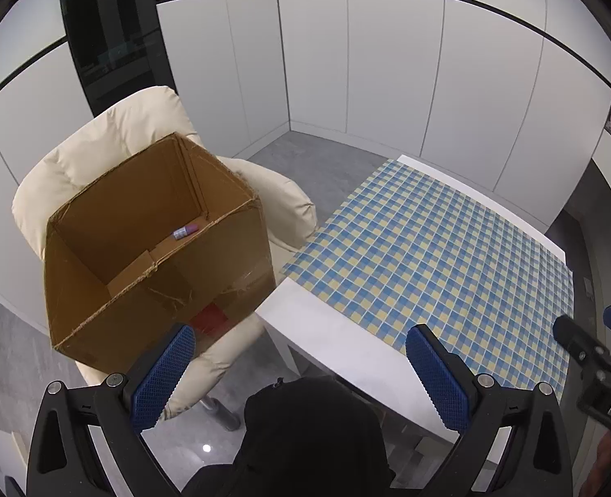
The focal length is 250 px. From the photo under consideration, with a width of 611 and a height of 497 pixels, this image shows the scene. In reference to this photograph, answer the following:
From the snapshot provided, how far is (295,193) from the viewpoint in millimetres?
427

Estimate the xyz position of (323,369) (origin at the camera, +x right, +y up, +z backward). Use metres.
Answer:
(0.027, -0.171, -0.328)

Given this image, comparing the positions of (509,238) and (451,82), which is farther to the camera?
(451,82)

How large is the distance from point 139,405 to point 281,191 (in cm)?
40.5

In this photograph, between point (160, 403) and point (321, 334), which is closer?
point (160, 403)

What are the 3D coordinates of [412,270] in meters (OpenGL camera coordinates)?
(0.180, -0.036, -0.394)

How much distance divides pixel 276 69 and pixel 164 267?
1.50m

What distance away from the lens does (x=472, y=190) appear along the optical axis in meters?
0.52

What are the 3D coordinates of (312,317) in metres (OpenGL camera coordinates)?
(0.011, -0.100, -0.356)

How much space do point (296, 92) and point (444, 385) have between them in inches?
65.91

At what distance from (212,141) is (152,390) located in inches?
51.79

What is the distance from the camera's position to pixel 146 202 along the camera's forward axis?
1.360ft

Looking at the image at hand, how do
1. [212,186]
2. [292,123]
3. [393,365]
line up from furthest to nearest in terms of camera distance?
[292,123] > [212,186] > [393,365]

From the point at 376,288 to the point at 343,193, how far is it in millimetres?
900

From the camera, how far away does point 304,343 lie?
0.33 meters

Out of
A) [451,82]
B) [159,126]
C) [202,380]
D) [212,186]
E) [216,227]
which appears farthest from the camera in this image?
[451,82]

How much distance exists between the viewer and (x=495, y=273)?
380 millimetres

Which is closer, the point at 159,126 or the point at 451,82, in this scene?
the point at 159,126

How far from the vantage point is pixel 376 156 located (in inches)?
55.31

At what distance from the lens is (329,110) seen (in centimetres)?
136.6

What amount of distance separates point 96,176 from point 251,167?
0.38m

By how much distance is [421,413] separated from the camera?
258 mm

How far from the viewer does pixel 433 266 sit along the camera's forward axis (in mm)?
398
